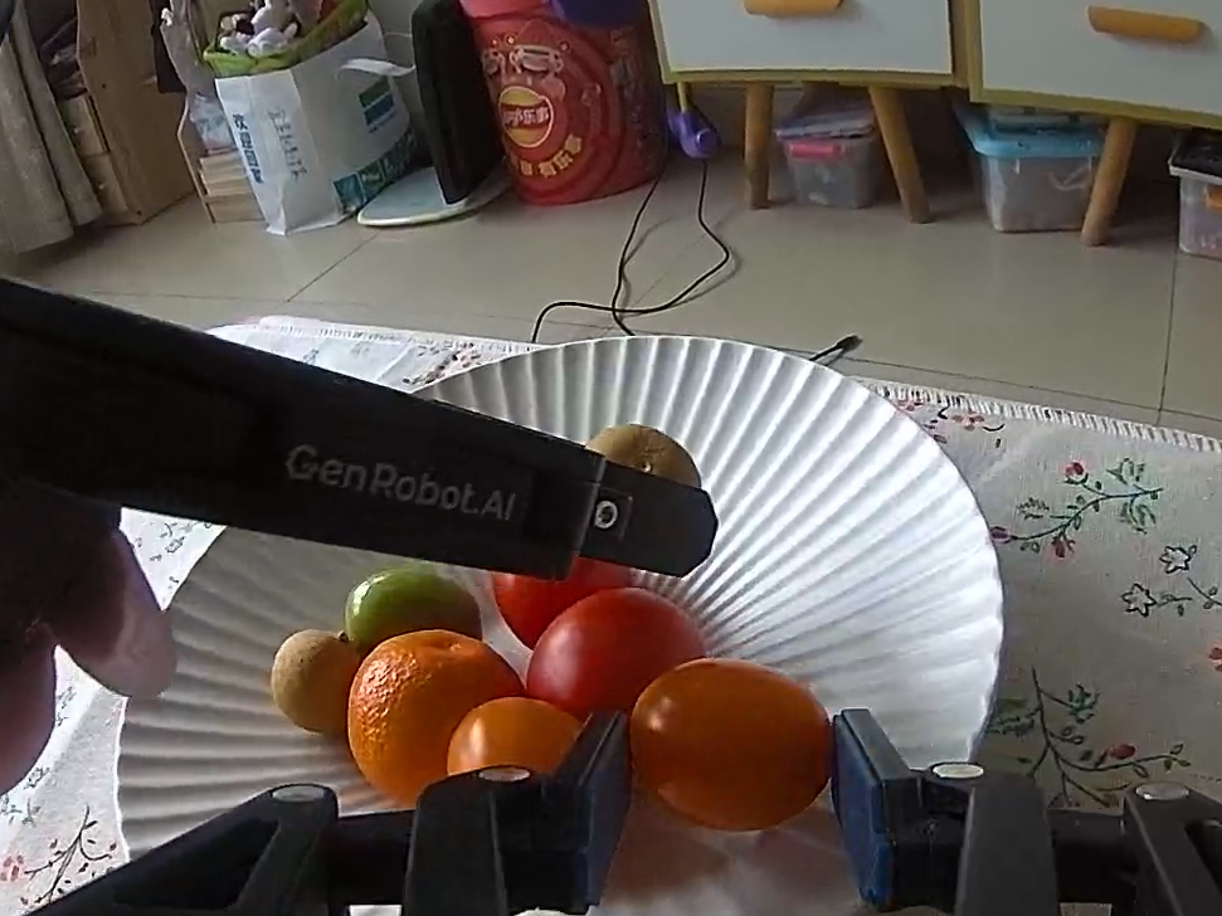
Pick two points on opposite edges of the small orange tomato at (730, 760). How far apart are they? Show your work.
Real size ~ 2.6 cm
Opposite edges: (730, 659), (730, 829)
Size in pixels = 829 - 659 = 170 px
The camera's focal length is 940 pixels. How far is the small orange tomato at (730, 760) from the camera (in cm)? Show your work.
Depth = focal length * real size / size in pixels = 940 * 2.6 / 170 = 14.4 cm
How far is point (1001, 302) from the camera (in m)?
0.97
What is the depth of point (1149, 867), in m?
0.07
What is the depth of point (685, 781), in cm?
13.7
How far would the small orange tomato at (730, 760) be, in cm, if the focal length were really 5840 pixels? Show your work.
Depth = focal length * real size / size in pixels = 5840 * 2.6 / 170 = 89.3 cm
